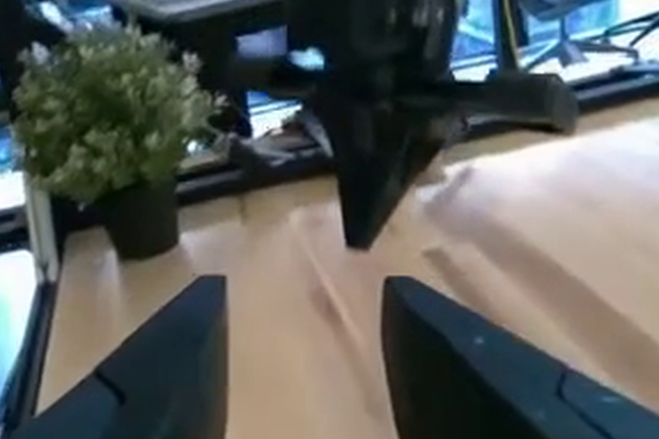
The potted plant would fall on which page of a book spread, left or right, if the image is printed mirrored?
right

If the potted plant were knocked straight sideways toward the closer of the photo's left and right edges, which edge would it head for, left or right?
left

